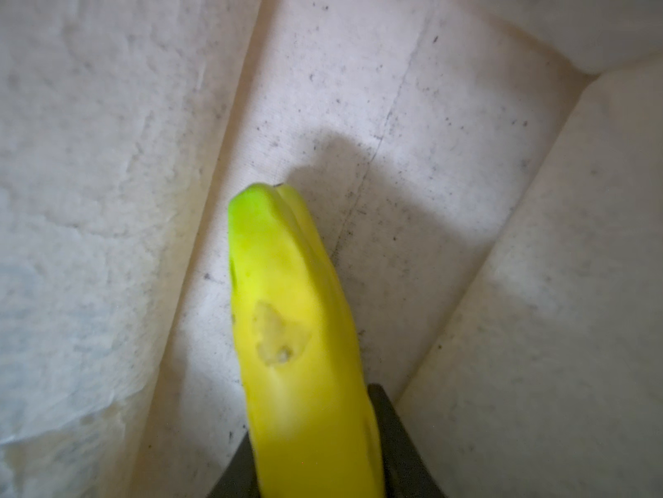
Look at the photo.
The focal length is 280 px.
Operator: how much deeper in the frame is the spot at (554, 88) than the spot at (280, 400)
Robot: approximately 3.0cm
Operator: How far is the spot at (347, 120) from me, looking through this camera?
Robot: approximately 9.7cm
Operator: Need depth of the spot at (154, 106) from the camera.
Robot: approximately 6.6cm
